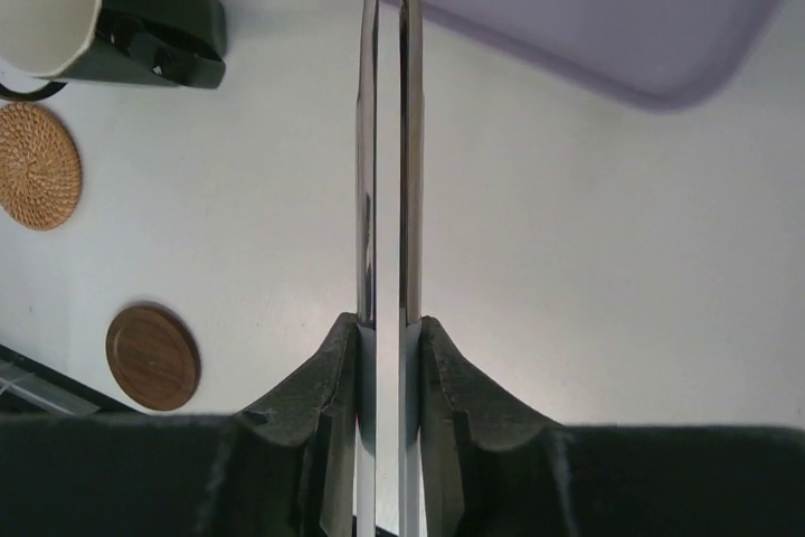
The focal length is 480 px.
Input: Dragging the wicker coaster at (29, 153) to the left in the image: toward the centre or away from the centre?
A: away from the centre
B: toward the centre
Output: A: away from the centre
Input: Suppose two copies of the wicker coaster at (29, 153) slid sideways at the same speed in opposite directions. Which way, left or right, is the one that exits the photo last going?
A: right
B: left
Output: A: right
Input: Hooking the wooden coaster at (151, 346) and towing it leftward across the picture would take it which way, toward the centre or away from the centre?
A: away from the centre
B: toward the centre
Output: A: away from the centre
